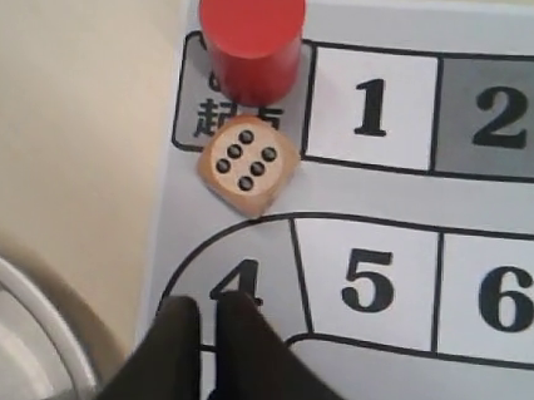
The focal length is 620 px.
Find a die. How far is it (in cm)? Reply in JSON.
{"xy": [246, 164], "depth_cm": 21.4}
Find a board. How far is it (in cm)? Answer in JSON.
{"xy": [522, 183], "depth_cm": 23.0}
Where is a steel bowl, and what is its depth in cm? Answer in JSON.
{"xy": [9, 265], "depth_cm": 20.5}
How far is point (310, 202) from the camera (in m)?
0.24
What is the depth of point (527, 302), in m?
0.22
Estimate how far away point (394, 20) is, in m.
0.24
